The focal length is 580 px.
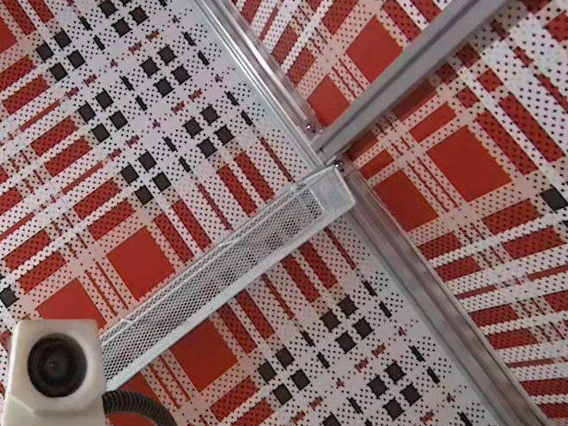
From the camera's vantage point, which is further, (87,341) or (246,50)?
(246,50)

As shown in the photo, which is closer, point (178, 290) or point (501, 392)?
point (178, 290)

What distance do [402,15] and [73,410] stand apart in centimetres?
57.4

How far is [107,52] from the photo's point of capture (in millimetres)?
823

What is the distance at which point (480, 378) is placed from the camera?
863mm

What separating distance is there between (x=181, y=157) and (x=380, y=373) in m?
0.383

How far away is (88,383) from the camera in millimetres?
197

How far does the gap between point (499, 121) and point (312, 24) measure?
9.31 inches

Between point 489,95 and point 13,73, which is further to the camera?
point 13,73

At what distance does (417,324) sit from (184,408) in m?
0.337

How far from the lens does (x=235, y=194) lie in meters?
0.835

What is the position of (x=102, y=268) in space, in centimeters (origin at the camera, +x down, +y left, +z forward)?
(6.7, 23.9, 74.5)

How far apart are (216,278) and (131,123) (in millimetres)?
241

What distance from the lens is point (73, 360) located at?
0.649ft

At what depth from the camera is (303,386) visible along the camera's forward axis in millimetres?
797

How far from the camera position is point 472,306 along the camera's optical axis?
84.9 centimetres

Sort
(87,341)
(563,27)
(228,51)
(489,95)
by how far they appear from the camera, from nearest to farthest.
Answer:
(87,341) < (563,27) < (489,95) < (228,51)

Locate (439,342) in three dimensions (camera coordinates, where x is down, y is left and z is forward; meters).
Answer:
(0.170, -0.195, 0.876)

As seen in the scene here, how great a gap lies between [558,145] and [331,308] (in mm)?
312

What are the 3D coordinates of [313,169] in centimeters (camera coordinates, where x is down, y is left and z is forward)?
(-5.2, -2.9, 86.5)

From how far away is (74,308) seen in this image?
71.8cm

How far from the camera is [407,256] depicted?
865 mm

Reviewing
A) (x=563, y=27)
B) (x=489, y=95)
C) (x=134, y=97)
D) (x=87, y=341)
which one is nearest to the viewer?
(x=87, y=341)
